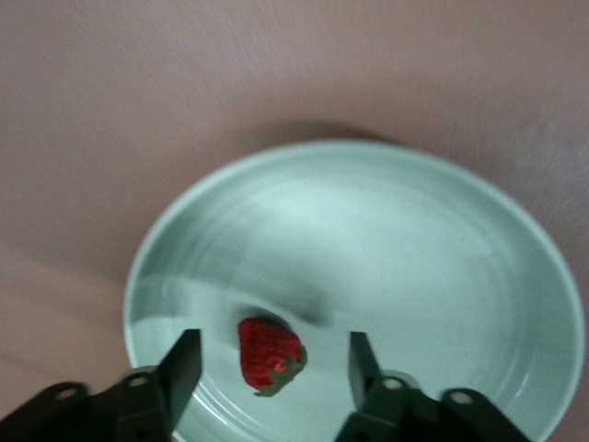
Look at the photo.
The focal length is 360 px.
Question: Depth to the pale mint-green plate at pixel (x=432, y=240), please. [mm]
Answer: About 156 millimeters

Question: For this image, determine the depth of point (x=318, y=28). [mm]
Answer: About 137 millimeters

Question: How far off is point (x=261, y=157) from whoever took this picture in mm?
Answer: About 131 millimeters

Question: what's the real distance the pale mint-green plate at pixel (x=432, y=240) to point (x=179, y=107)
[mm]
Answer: About 124 millimeters

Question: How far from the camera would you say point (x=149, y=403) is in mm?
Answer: About 97 millimeters

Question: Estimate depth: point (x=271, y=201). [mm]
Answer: About 154 millimeters

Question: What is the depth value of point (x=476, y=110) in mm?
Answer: About 141 millimeters

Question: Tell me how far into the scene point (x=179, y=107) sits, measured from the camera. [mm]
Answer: About 153 millimeters

